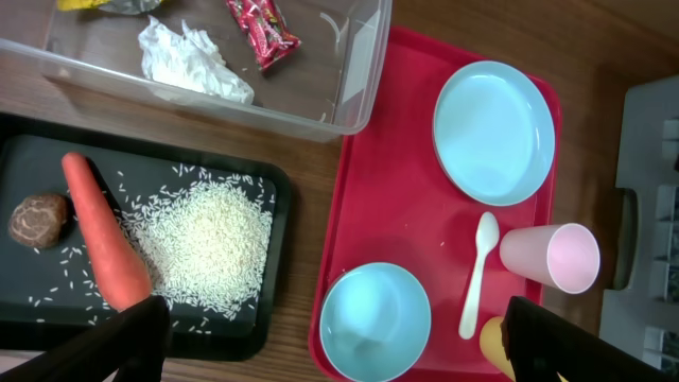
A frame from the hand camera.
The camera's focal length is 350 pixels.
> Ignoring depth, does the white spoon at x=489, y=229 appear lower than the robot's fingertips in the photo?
no
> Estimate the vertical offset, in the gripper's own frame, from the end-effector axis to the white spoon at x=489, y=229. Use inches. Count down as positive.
6.4
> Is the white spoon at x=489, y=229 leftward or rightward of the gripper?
right
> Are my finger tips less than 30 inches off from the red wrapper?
yes
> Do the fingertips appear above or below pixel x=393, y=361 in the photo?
above
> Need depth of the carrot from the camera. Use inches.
11.5
